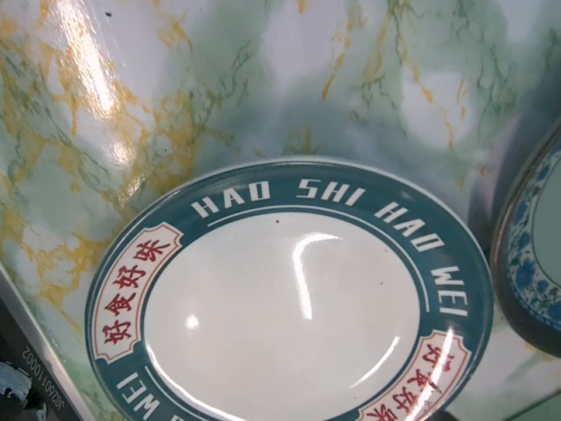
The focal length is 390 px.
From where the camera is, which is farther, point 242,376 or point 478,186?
point 242,376

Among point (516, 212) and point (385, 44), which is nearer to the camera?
point (385, 44)

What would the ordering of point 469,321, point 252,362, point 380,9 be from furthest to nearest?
1. point 252,362
2. point 469,321
3. point 380,9

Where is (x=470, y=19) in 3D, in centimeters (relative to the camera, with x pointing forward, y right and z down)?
(14.7, 6.4, -6.2)

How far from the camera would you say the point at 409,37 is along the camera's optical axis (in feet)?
0.483

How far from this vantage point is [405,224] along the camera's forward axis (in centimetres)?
17.1

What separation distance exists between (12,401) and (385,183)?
202 millimetres

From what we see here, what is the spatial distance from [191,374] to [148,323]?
4.2 centimetres

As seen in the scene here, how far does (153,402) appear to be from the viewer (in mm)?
204

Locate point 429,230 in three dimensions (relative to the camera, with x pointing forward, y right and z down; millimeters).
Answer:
(171, 59, 7)

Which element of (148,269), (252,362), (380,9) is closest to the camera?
(380,9)

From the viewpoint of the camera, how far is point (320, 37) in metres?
0.143

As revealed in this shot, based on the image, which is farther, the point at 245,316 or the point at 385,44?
the point at 245,316

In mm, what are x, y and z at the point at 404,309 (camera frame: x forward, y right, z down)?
(201, 58, 45)

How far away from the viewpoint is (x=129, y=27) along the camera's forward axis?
0.132m

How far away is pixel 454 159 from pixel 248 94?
3.47 inches

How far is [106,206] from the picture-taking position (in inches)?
6.35

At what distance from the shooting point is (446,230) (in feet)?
0.559

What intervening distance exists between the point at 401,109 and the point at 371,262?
66 millimetres

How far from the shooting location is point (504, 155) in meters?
0.174

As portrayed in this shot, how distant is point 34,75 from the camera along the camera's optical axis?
0.133 m

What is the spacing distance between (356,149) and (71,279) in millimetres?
141

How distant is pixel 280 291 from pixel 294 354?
0.042 meters
